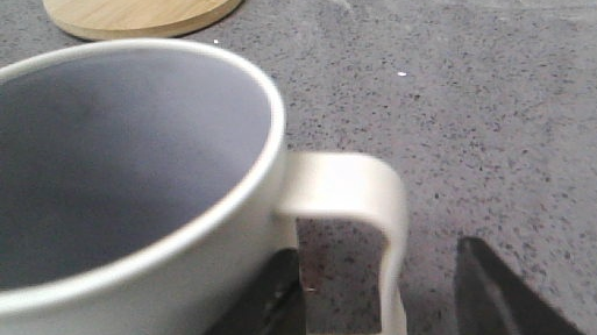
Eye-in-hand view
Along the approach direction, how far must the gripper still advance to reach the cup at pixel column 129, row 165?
44 millimetres
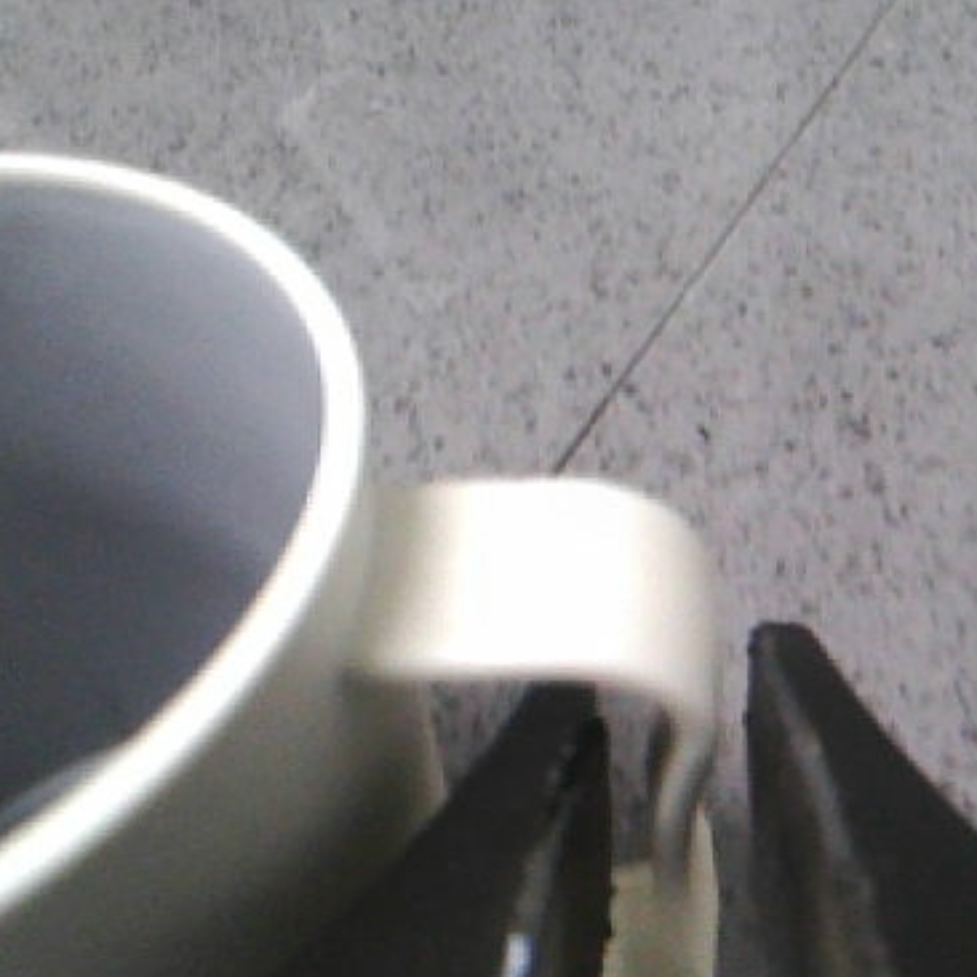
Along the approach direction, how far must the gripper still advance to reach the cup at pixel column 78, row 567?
31 millimetres
